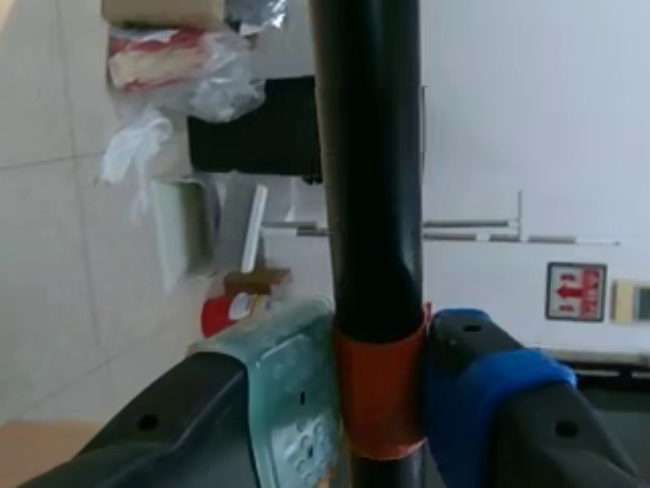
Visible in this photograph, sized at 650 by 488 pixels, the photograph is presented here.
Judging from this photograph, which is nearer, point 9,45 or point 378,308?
point 378,308

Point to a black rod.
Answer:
[364,133]

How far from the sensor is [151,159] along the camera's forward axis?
207.3 cm

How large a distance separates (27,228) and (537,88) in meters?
1.359

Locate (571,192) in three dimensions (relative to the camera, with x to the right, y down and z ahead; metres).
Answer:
(0.715, -0.153, 2.252)

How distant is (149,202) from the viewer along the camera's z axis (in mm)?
2082

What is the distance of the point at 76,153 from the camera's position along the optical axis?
1803mm

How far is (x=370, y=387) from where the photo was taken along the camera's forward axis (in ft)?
0.329

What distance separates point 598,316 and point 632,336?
123 millimetres

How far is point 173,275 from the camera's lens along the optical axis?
86.44 inches

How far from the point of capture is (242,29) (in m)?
1.994

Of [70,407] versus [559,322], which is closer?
[70,407]

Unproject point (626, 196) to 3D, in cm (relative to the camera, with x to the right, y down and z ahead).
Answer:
(86.6, -14.1, 220.7)

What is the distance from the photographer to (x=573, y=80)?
2.181 m

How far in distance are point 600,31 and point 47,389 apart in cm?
163.7

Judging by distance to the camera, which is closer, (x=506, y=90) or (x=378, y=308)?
(x=378, y=308)

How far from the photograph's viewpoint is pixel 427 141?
233.8cm

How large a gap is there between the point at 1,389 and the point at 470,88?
142.2 centimetres
